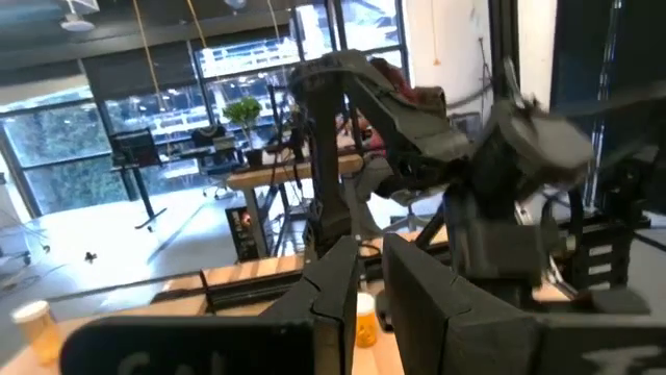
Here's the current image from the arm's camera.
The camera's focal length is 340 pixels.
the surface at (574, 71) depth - 270 cm
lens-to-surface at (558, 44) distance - 283 cm
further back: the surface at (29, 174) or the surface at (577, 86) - the surface at (29, 174)
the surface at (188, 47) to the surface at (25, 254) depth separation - 76 cm
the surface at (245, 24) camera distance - 410 cm
